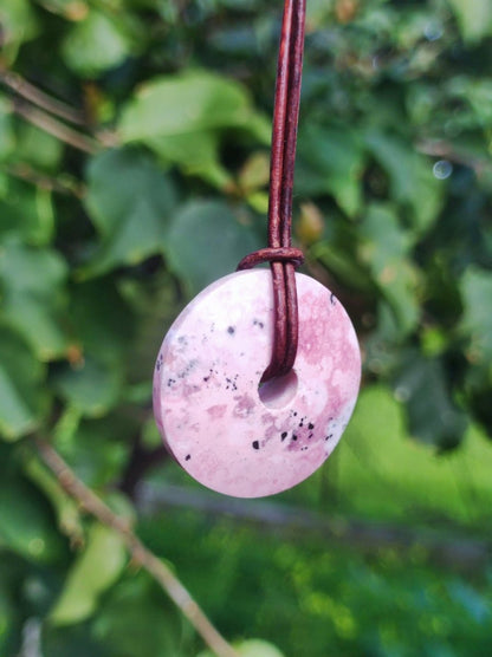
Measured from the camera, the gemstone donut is 15.8 cm away.
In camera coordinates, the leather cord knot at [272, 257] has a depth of 15.7 cm.
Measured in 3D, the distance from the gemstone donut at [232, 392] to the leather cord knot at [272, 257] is 1.8 cm.
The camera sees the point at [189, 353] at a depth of 15.7 cm.
